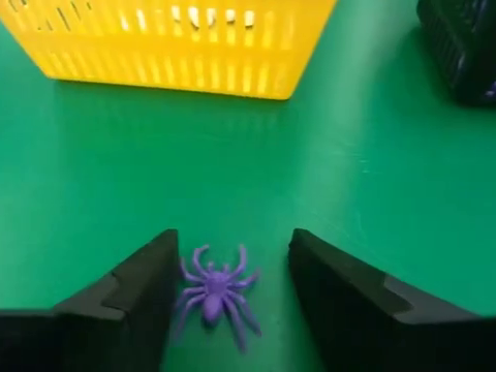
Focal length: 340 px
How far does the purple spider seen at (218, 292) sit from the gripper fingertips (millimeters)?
18 mm.
